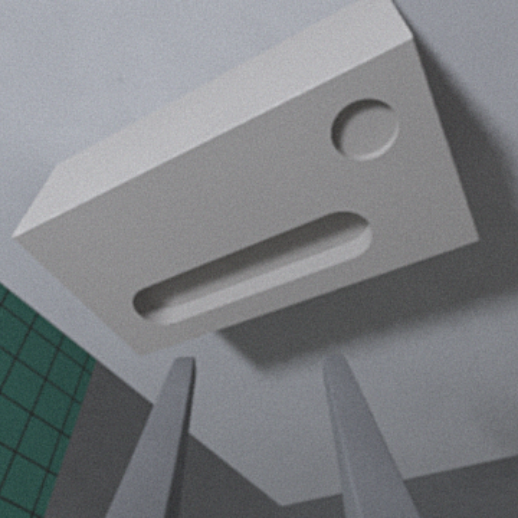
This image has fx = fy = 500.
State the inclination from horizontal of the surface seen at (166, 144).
90 degrees
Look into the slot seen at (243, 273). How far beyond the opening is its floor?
1 centimetre
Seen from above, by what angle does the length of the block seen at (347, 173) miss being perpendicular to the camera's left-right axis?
60 degrees
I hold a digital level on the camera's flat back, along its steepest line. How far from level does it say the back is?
41 degrees
